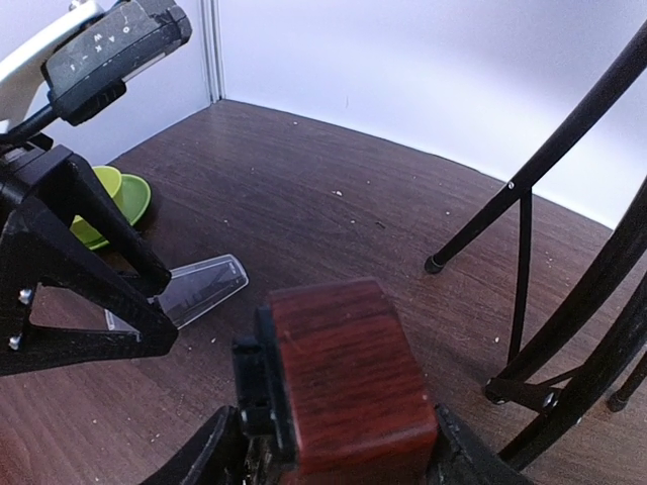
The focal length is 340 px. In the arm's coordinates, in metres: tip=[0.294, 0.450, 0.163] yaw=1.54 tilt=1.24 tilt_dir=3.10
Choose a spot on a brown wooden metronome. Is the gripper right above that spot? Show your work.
Brown wooden metronome: pixel (336, 404)
Going straight down, the gripper lands at: (334, 423)
Offset right in the picture ≈ -0.002 m
Offset up in the picture ≈ -0.011 m (as if seen from straight overhead; perspective puts the point's pixel above the landing spot)
Picture right, in the arm's axes = (cos(yaw), sin(yaw)) = (cos(1.54), sin(1.54)) = (0.031, 1.000)
Picture up, in the arm's axes = (-sin(yaw), cos(yaw)) = (-1.000, 0.031)
Move = offset right × picture right + offset up × picture up = -0.002 × (0.031, 1.000) + (-0.011) × (-1.000, 0.031) = (0.011, -0.002) m
Target = tip + move = (0.294, 0.450) + (0.011, -0.002) = (0.305, 0.448) m
Distance to move = √(0.011² + (-0.002)²) = 0.011 m
Lined up (within 0.02 m)? 0.011 < 0.02, so yes
